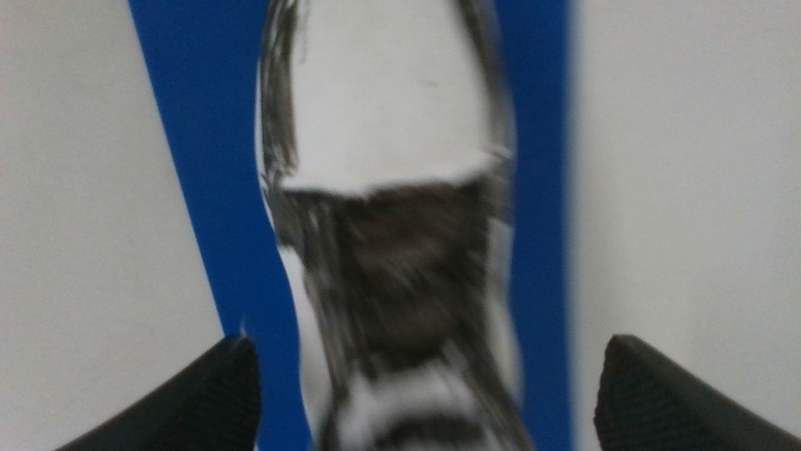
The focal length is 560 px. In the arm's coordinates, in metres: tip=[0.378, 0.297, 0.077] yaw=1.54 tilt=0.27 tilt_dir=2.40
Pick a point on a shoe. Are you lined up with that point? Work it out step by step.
Shoe: pixel (389, 114)
Spot straight below the gripper: (424, 376)
Offset right in the image ≈ -0.006 m
Offset up in the image ≈ 0.056 m
Image right, in the arm's axes = (cos(yaw), sin(yaw)) = (cos(1.54), sin(1.54)) = (0.031, 1.000)
Image up, in the arm's axes = (-sin(yaw), cos(yaw)) = (-1.000, 0.031)
Move = offset right × image right + offset up × image up = -0.006 × (0.031, 1.000) + 0.056 × (-1.000, 0.031) = (-0.056, -0.004) m
Target = tip + move = (0.378, 0.297) + (-0.056, -0.004) = (0.322, 0.293) m
Distance to move = √((-0.056)² + (-0.004)²) = 0.056 m
Lined up (within 0.02 m)? 0.056 ≥ 0.02, so no
